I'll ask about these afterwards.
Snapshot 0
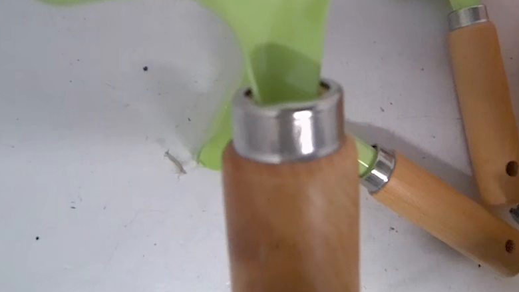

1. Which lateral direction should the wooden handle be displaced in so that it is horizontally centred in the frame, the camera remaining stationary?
left
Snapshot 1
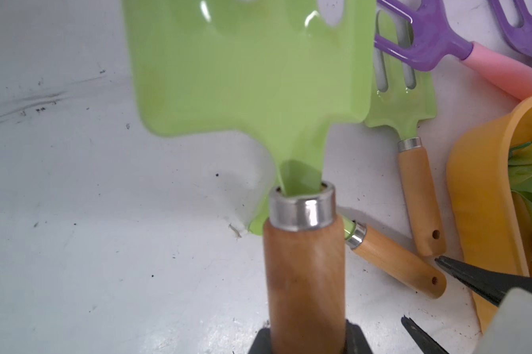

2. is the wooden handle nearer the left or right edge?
right
